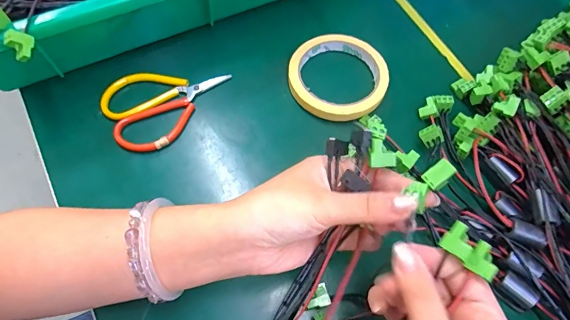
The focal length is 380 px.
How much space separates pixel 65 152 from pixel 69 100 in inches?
2.01

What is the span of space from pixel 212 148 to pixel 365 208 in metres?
0.169

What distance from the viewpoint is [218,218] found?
227mm

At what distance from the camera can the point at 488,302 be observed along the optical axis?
0.208 m

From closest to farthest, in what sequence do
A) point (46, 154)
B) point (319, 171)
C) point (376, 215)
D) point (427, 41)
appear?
point (376, 215) < point (319, 171) < point (46, 154) < point (427, 41)

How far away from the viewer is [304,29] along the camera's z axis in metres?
0.409

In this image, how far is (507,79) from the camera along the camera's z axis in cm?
35.7

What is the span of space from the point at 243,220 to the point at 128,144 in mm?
166

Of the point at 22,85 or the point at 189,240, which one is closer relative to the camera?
the point at 189,240

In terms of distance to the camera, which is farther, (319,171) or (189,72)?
(189,72)

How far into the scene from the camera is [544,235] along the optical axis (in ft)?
0.975

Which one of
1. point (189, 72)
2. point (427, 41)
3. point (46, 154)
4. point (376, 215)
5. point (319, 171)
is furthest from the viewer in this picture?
point (427, 41)

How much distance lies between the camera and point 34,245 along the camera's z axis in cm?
24.2

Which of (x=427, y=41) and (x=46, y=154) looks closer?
(x=46, y=154)

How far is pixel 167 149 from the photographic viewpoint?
33.7cm

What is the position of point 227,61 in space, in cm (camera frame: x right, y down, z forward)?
(-5.7, -9.8, 38.1)

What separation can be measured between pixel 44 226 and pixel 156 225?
76 mm

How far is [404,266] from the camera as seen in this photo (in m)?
0.206

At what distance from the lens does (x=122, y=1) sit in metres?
0.308

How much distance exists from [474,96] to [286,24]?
20.3cm

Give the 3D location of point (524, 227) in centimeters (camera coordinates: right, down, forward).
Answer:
(18.7, 5.3, 30.0)

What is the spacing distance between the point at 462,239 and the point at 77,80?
0.346 metres

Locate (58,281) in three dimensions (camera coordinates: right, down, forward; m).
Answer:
(-0.142, 0.076, 0.241)
